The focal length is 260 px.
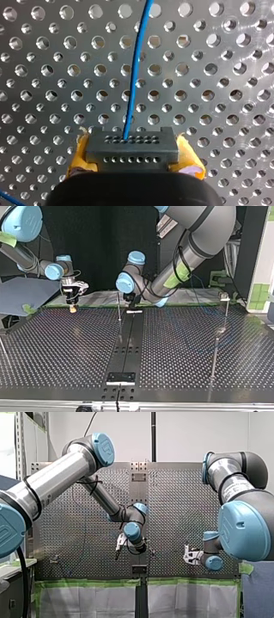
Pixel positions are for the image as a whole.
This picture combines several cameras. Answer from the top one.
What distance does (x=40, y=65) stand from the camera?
0.628 ft

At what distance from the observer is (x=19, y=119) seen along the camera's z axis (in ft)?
0.685

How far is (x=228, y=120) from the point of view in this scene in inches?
8.09

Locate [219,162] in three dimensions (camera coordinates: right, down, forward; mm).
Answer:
(69, 50, 218)

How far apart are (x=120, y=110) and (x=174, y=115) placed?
43mm

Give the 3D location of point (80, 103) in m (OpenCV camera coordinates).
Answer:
(-0.045, 0.000, 0.202)

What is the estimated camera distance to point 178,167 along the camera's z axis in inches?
4.83

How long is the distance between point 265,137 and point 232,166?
0.118 feet

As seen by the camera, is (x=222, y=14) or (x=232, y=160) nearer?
(x=222, y=14)

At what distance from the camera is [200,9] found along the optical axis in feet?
0.573

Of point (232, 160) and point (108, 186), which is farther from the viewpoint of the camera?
point (232, 160)

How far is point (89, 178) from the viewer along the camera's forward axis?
0.087 m

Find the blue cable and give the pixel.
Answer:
[133, 86]

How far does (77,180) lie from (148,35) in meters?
0.123

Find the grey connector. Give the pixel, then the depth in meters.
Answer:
(131,155), 0.123 meters

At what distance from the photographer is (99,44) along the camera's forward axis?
7.38 inches

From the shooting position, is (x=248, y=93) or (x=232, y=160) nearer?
(x=248, y=93)

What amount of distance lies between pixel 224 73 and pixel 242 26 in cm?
3.3

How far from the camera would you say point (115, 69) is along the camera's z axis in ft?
0.627
